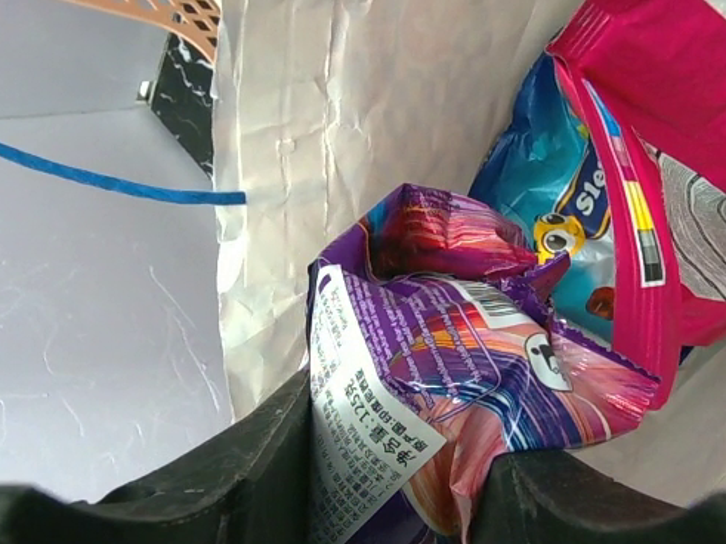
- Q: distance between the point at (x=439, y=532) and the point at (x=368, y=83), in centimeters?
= 19.1
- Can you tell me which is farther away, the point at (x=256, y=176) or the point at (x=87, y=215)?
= point at (x=87, y=215)
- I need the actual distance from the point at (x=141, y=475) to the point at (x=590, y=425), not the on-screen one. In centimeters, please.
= 42.5
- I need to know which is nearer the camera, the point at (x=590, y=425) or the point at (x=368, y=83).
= point at (x=590, y=425)
